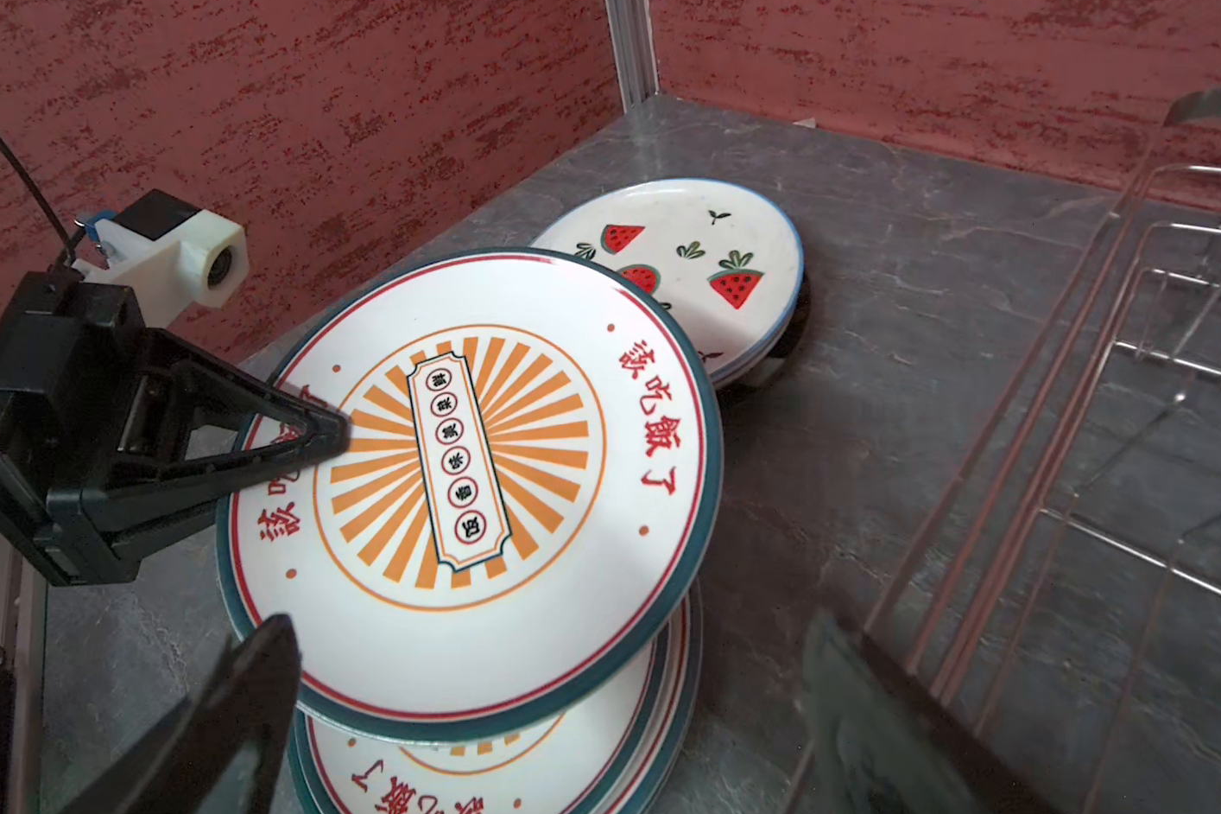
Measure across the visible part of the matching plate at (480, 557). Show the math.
Physical span ≈ 17.7 cm
Edges: (376, 735), (575, 258)
Apparent span = √((575 − 376)² + (735 − 258)²) = 517 px
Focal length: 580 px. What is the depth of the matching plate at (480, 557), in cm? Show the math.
Distance from the camera = focal length × physical span / apparent span = 580 × 17.7 / 517 = 19.9 cm
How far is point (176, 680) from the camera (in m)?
0.327
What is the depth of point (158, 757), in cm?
6.6
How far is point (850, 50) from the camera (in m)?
0.520
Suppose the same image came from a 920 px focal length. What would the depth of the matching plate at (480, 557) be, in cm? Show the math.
Distance from the camera = focal length × physical span / apparent span = 920 × 17.7 / 517 = 31.5 cm
